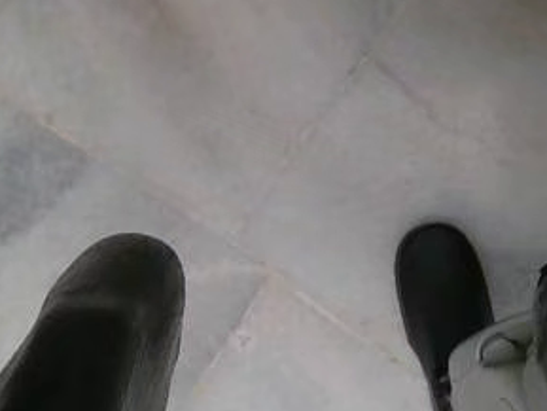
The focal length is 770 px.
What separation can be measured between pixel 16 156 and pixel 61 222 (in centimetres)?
7.0

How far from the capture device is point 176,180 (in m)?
0.654

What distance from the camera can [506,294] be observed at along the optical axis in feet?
2.070

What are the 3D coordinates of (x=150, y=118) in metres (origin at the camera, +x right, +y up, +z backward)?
(-0.104, 0.074, -0.653)

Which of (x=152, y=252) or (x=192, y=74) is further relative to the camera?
(x=192, y=74)

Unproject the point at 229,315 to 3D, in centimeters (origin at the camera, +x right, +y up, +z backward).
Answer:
(-3.7, -9.3, -65.6)

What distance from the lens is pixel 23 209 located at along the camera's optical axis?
2.206 ft

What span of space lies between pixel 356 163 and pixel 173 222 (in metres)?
0.163

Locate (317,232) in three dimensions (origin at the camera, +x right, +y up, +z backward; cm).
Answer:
(3.6, -2.2, -64.3)

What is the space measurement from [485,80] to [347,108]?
0.374 feet

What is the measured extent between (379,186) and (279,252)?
0.101 meters

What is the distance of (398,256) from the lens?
63.1cm

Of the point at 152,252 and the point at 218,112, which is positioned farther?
the point at 218,112

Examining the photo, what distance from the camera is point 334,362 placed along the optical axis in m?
0.649

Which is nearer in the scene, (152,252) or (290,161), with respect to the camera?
(152,252)

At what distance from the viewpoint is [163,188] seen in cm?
65.6

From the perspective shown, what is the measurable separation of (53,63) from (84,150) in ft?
0.259

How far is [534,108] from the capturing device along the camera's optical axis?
0.615m

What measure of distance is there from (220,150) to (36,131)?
0.161m

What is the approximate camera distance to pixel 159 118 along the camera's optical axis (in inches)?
25.68

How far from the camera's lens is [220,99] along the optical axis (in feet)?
2.115
